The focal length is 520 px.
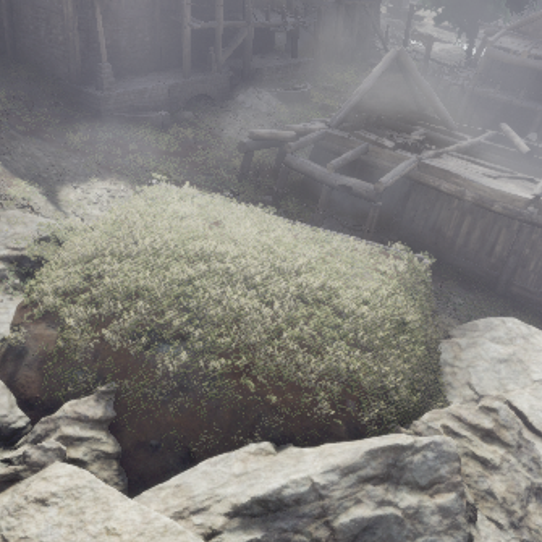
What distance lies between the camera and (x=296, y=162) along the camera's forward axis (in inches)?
830

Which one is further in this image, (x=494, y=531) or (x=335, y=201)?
(x=335, y=201)

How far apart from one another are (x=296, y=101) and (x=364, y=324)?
2505 centimetres

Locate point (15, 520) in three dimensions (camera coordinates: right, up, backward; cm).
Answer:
(-365, -360, -743)

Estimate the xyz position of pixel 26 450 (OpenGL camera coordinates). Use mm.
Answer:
(-3866, -2885, -8312)

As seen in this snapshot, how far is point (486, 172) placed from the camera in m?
19.7

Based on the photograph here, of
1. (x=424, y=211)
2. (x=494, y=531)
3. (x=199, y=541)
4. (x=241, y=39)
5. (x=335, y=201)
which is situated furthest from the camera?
(x=241, y=39)

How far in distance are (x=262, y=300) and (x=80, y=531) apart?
555cm

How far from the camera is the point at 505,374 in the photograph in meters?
13.4

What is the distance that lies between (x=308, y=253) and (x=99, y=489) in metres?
7.12

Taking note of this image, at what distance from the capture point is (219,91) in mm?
30173

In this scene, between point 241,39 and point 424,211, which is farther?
point 241,39

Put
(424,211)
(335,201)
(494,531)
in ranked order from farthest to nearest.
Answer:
(335,201)
(424,211)
(494,531)

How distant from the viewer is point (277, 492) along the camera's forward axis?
7.85 metres

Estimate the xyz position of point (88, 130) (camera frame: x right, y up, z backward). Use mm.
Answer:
(-8240, 6323, -24696)

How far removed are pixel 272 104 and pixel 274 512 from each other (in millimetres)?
27125

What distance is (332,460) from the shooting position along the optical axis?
830cm

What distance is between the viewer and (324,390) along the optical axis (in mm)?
9857

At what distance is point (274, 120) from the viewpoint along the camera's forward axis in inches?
1193

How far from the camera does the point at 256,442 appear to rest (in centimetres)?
918

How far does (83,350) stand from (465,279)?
14489mm

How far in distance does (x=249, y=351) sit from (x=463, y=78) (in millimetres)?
32070

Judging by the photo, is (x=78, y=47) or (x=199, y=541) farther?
(x=78, y=47)
